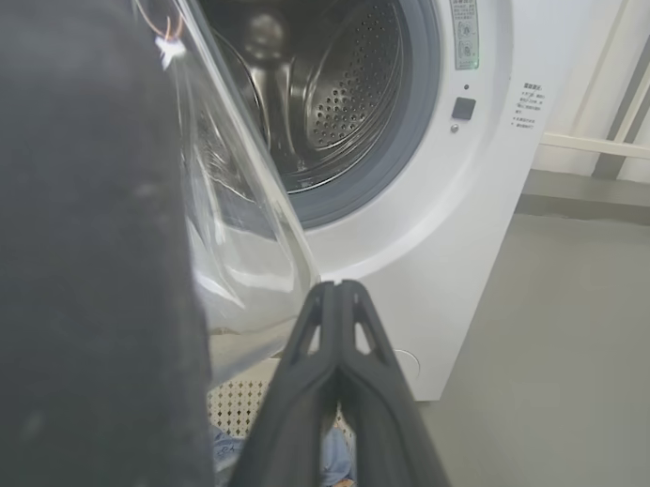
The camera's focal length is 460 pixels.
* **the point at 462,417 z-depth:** 71.1 centimetres
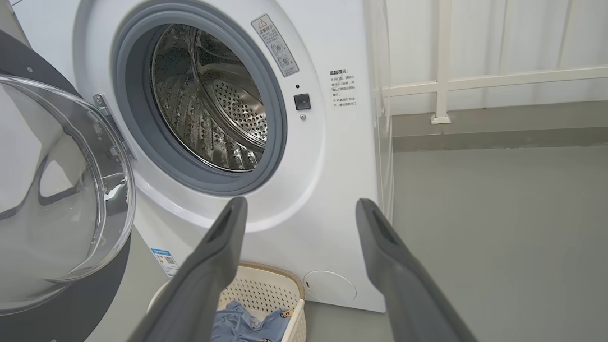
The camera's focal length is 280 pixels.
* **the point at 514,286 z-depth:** 56.8 centimetres
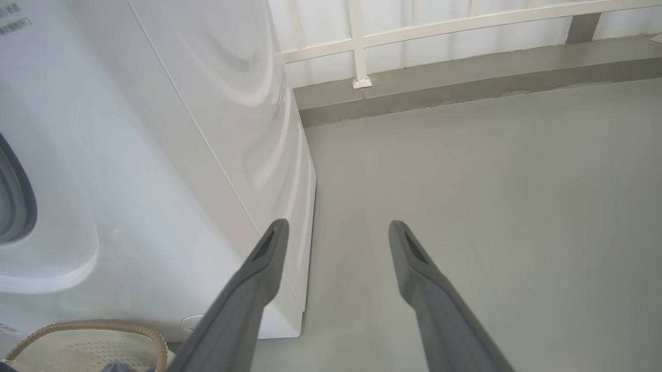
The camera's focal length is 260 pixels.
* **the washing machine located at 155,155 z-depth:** 16.5 centimetres
